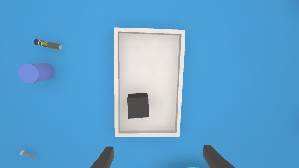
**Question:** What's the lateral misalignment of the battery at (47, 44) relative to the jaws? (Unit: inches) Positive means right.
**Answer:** -7.4

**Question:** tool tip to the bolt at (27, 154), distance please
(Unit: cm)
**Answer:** 29.8

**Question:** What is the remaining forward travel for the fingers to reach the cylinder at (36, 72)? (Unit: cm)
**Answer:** 9.7

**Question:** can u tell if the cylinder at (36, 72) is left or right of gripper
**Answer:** left

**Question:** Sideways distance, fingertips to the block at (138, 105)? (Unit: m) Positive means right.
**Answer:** -0.028

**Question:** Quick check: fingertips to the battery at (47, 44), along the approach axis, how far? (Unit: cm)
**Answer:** 13.5

